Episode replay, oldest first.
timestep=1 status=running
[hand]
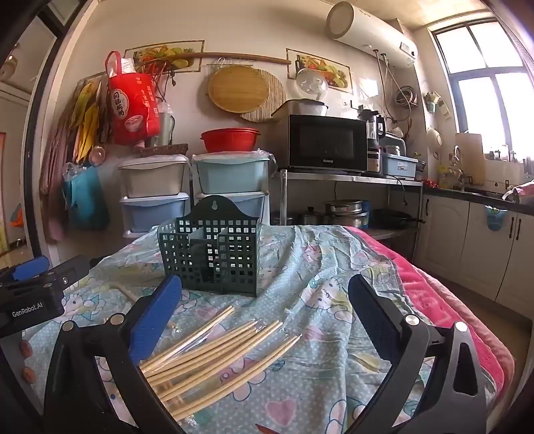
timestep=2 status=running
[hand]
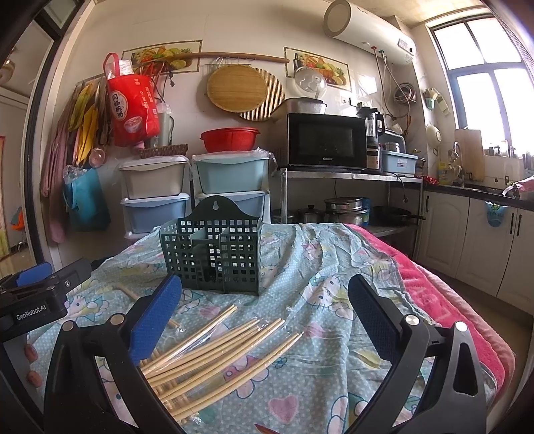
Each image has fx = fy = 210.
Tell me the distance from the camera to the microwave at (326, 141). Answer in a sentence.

The microwave at (326, 141) sits about 0.881 m away.

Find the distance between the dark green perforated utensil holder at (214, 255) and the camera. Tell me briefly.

Close to 0.330 m.

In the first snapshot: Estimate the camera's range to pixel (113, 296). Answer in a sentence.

The depth is 0.273 m.

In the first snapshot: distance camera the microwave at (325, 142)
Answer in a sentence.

The microwave at (325, 142) sits about 0.881 m away.

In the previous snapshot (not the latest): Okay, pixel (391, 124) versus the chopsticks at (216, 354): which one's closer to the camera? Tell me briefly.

Should be the chopsticks at (216, 354).

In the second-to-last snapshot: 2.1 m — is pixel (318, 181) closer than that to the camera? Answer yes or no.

yes

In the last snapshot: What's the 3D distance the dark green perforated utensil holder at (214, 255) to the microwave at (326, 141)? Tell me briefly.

roughly 0.784 m

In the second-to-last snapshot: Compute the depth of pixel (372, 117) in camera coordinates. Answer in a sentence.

It's about 1.040 m away.

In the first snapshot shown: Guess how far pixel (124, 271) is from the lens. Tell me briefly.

Estimated at 0.368 m.

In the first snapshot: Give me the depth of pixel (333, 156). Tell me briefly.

Somewhere near 0.888 m.

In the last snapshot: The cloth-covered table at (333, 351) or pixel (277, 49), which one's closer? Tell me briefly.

The cloth-covered table at (333, 351).

